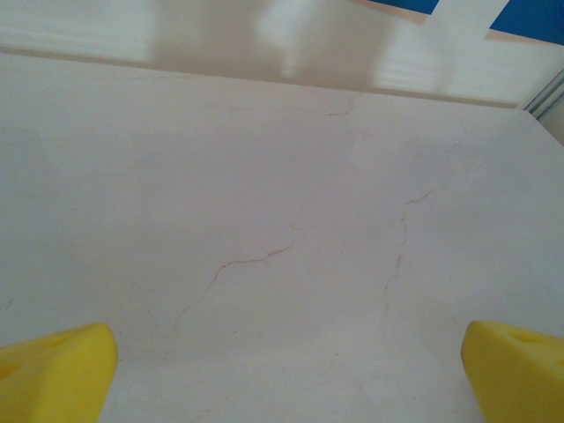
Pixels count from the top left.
- Find the distance between the surface at [89, 267] and the camera.
- 10.6 inches
- quick q: the surface at [115, 227] under 7 inches from the cam?
- nope
- Tell me how far into the scene the surface at [91, 286] sits, measured from the camera.
- 10.3 inches
- Estimate how far the surface at [480, 328] lies from the surface at [148, 408] in the physical scene.
- 8.6 inches
- what depth is the surface at [480, 328] at
- 3.5 inches
- The surface at [23, 105] and the surface at [425, 51]: which one is nearer to the camera?
- the surface at [23, 105]
